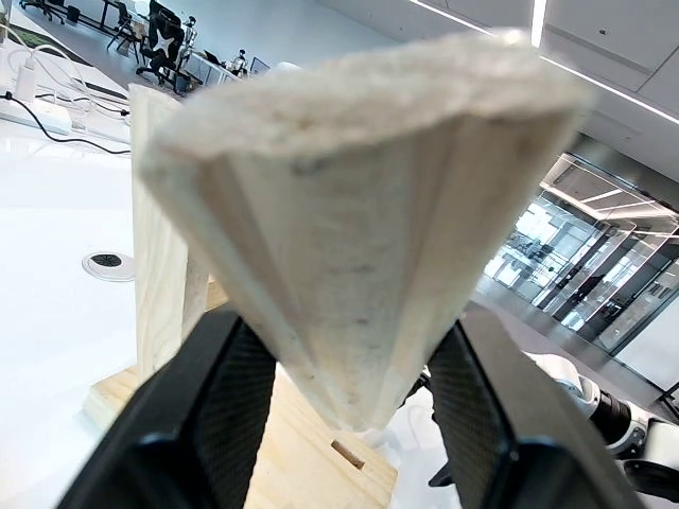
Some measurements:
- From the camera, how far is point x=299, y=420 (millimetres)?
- Depth: 300 mm.
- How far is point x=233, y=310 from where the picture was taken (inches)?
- I'd estimate 3.0 in.
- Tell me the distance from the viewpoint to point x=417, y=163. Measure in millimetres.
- Around 41 mm.
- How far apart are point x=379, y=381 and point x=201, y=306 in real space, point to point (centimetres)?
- Just about 12.4 cm.
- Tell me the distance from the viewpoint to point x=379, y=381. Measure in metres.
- Estimated at 0.084 m.
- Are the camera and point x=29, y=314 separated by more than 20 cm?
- Yes.
